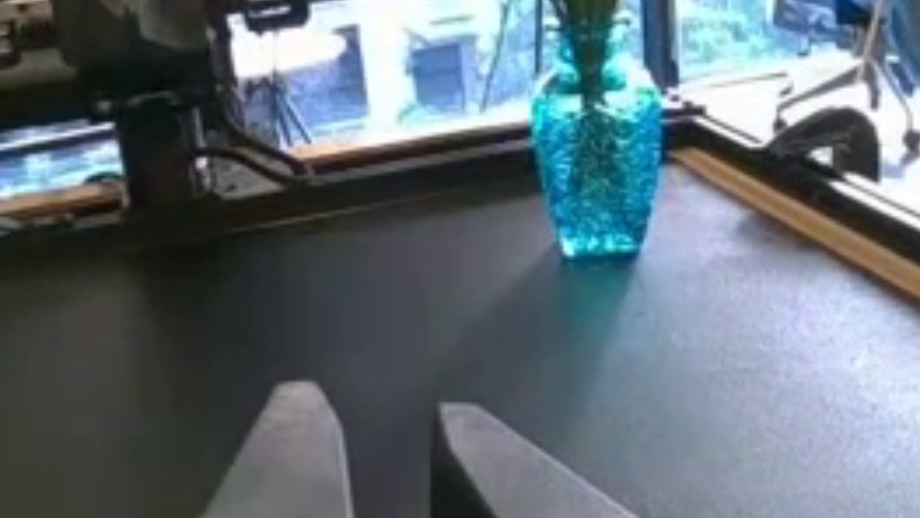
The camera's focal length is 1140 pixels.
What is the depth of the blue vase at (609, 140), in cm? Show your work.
Physical size ≈ 6.8 cm
Opposite edges: (533, 140), (659, 140)
Apparent size = 659 - 533 = 126 px
Depth = focal length * physical size / apparent size = 1140 * 6.8 / 126 = 61.5 cm
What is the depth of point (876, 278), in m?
0.564
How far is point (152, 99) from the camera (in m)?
0.726
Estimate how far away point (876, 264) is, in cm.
58.2
